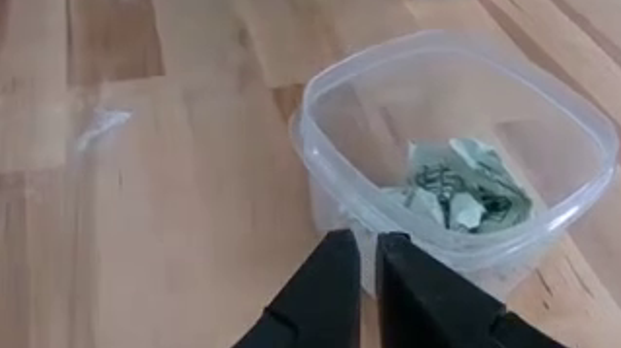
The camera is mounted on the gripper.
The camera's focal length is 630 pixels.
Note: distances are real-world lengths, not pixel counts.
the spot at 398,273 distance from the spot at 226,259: 13.9 cm.
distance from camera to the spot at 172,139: 26.1 cm.
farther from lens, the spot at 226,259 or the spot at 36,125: The spot at 36,125.
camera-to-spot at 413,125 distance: 27.5 cm.
